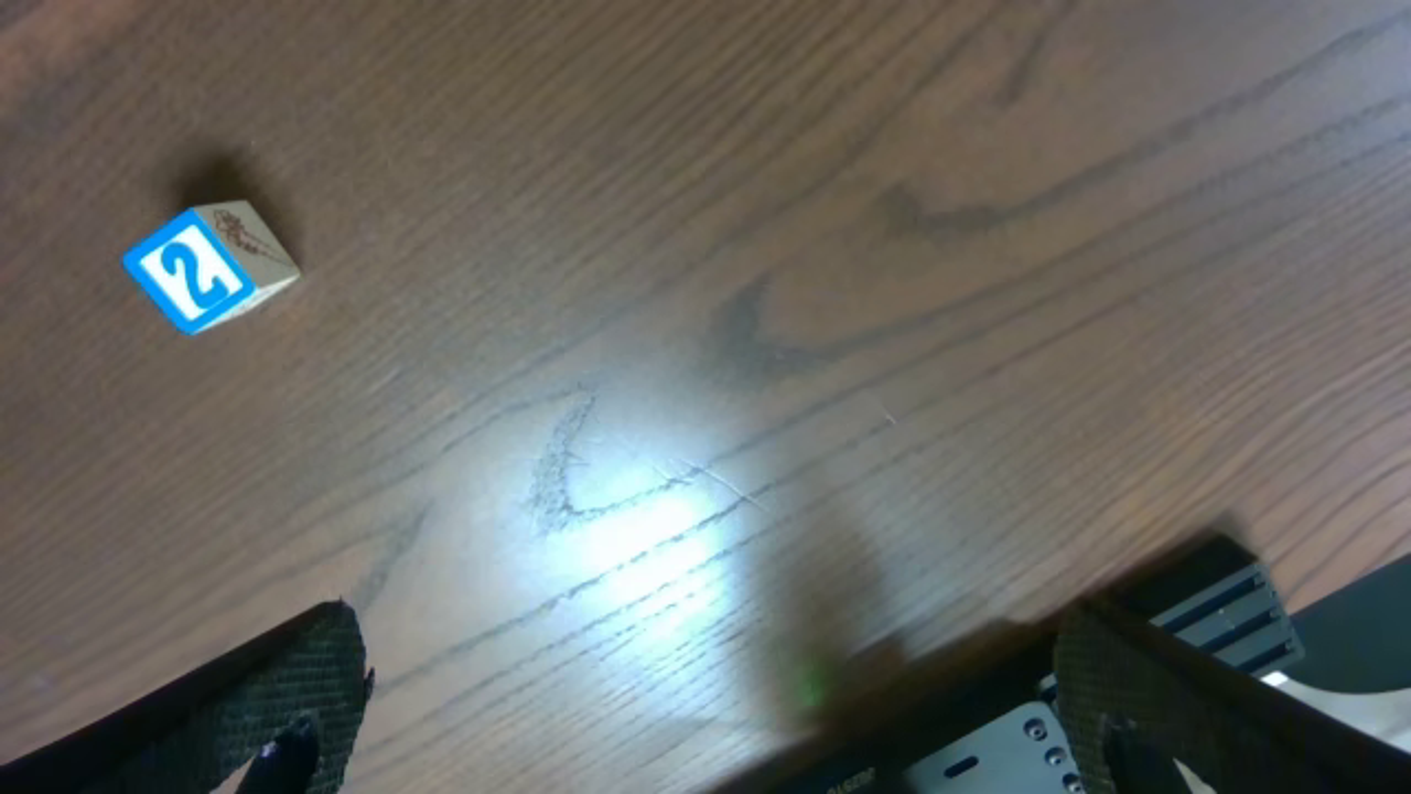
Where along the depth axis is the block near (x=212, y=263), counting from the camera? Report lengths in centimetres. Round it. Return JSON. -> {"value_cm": 22}
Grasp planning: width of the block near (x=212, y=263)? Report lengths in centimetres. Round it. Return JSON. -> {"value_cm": 4}
